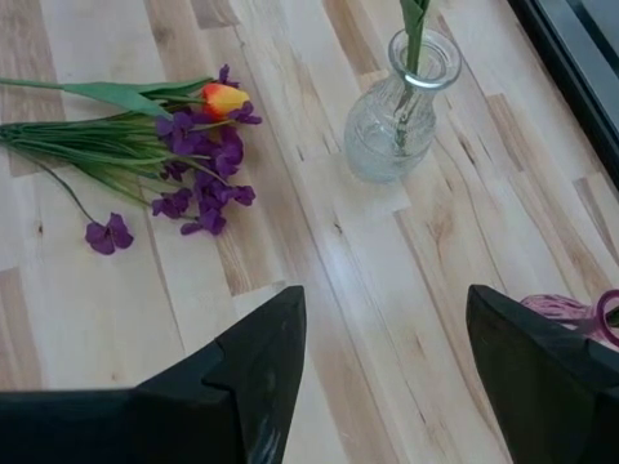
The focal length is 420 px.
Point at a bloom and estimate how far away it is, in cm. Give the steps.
Position in the image: (108, 237)
Edges: (89, 244), (126, 227)
Size in the image = sqrt((126 - 89)^2 + (244 - 227)^2) = 41 px
Actual size: about 3.0 cm
Distance = focal length * actual size / size in the image = 420 * 3.0 / 41 = 30.7 cm
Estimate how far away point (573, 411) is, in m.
0.064
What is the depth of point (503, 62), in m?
0.466
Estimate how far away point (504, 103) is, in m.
0.447
